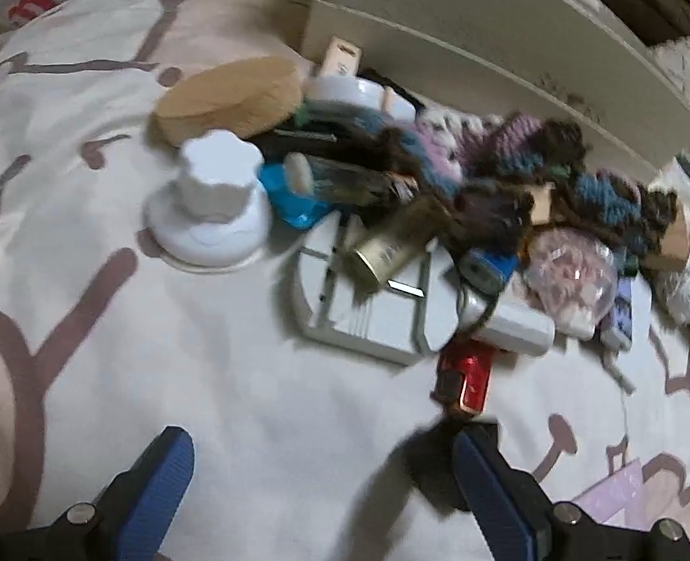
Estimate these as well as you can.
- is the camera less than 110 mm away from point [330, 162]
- No.
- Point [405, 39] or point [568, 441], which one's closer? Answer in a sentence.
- Point [568, 441] sits closer.
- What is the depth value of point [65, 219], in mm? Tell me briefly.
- Around 124 mm.
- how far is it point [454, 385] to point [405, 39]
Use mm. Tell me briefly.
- Best guess: 204 mm.
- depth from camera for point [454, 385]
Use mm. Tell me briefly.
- Maybe 149 mm.
